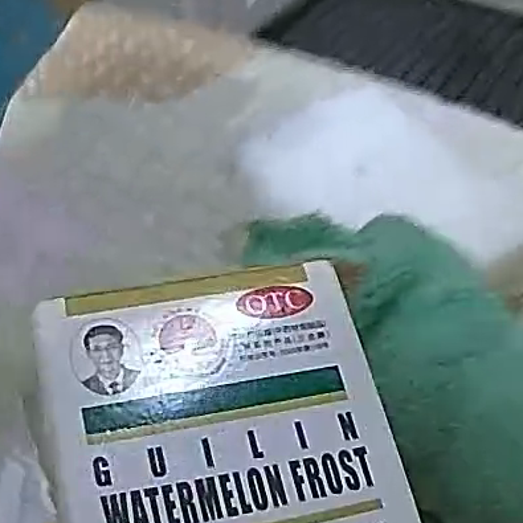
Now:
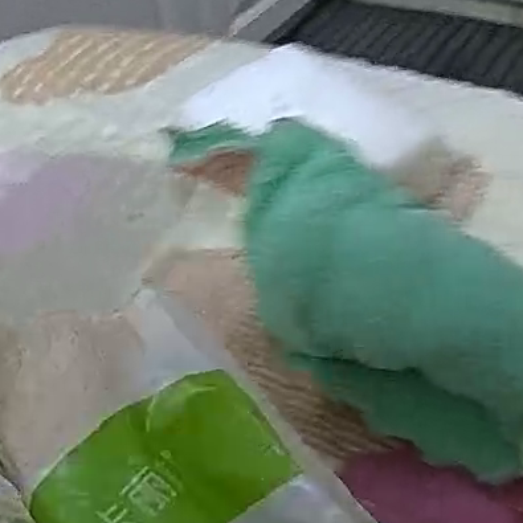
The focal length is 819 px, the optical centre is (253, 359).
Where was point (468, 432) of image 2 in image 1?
out of view
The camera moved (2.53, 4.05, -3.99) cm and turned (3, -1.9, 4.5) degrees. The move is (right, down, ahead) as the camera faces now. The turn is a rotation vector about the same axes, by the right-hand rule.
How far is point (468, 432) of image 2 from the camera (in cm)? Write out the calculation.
Same point in image 1: out of view, so can't triangulate
Depth by eye: about 19.5 cm
